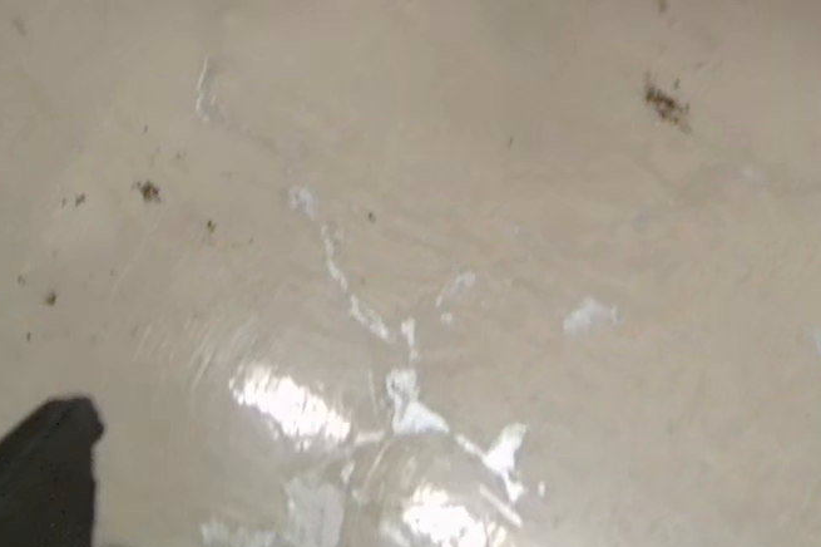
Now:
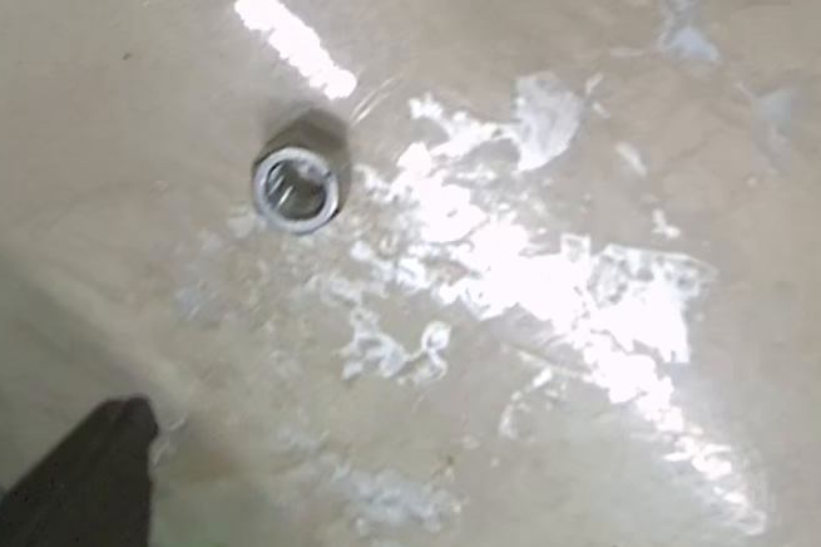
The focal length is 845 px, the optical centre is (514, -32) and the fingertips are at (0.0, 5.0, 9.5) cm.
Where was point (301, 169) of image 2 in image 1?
out of view
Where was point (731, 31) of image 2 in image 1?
[449, 399]
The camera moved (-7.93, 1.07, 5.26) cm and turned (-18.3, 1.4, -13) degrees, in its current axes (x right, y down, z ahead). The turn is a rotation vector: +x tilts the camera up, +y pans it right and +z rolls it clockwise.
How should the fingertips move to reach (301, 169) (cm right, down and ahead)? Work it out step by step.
Match in image 1: out of view, so can't triangulate
Estimated depth ≈ 17.9 cm
Right of the camera ≈ -4.5 cm
Down from the camera ≈ 4.0 cm
From the fingertips = (right, down, depth) - fingertips = (-4.5, 4.0, 17.9) - (0.0, 5.0, 9.5) = (-4.5, -1.0, 8.4) cm
Between the fingers? no
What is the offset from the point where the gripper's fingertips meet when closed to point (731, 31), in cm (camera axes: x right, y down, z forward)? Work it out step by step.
Match in image 1: (449, 399)
Lens distortion: small
Corrected for the turn = (449, 399) rotated by (18.3, -1.4, 13) degrees = (378, 76)
Parallax in x = 378 - 731 = -353 px
Pixels from centre = 378 - 514 = -136 px
Depth = (focal length * move right - pixels from centre * move ahead) / parallax = (845 * (-7.93) - (-136) * 5.26) / (-353) = (-6700.85 - (-715.36)) / (-353) = -5985.49 / (-353) = 17.0 cm
Right of the camera = (x - centre x) * depth / focal length = (731 - 514) * 17.0 / 845 = 4.4 cm
Down from the camera = (y - centre y) * depth / focal length = (31 - (-32)) * 17.0 / 845 = 1.3 cm
From the fingertips = (right, down, depth) - fingertips = (4.4, 1.3, 17.0) - (0.0, 5.0, 9.5) = (4.4, -3.7, 7.5) cm
Between the fingers? no
